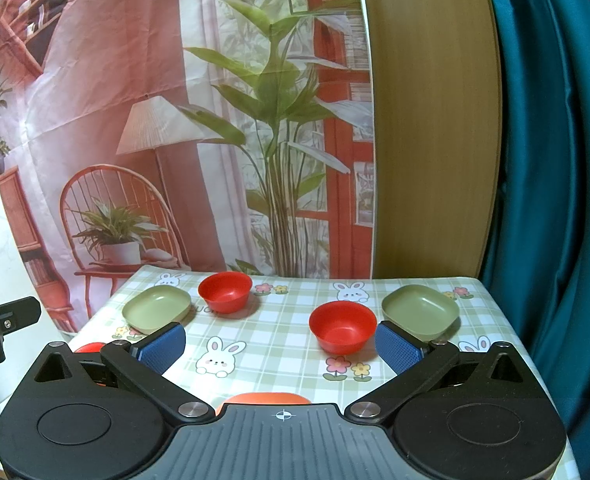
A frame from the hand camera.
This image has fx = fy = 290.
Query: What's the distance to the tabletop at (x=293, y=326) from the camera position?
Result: 56.6 cm
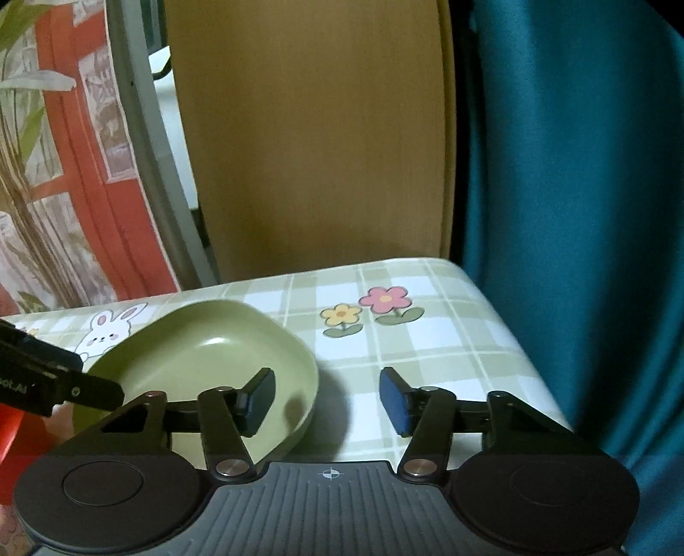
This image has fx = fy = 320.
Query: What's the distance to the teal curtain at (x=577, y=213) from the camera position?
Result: 16.7 cm
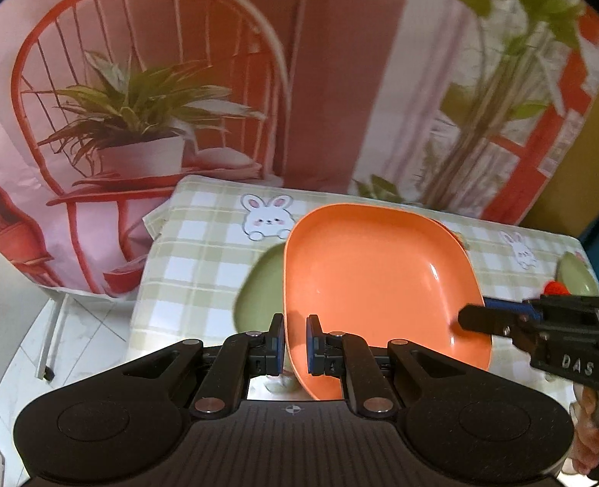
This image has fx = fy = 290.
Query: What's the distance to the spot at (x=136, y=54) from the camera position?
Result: 24.0 cm
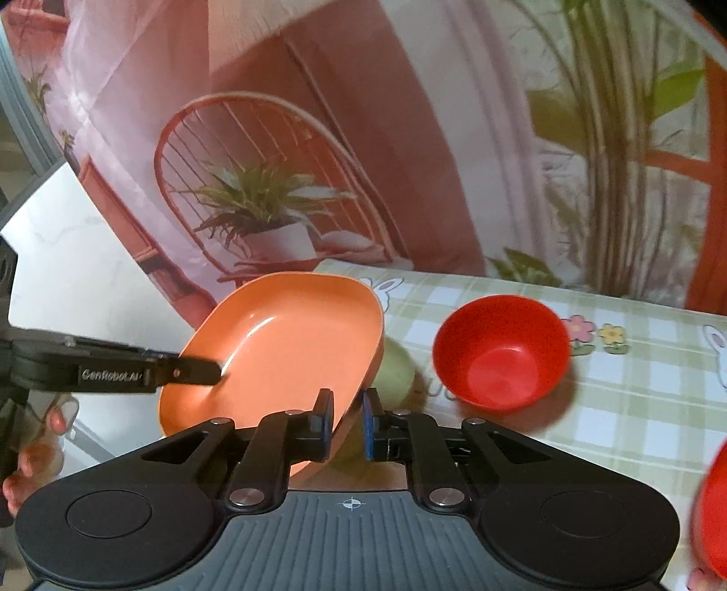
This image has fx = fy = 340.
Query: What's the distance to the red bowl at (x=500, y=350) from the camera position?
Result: 30.8 cm
